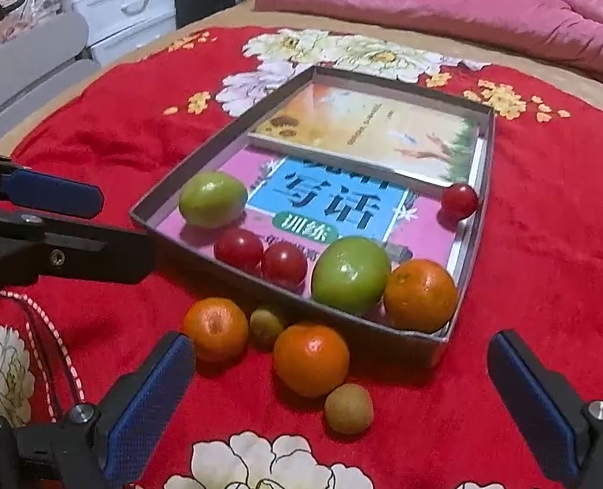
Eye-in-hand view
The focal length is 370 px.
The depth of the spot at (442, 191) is 28 cm.
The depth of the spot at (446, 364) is 19 cm.
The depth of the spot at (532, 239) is 24 cm.
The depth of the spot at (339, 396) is 18 cm.
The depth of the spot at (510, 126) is 35 cm.
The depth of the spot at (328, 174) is 31 cm.
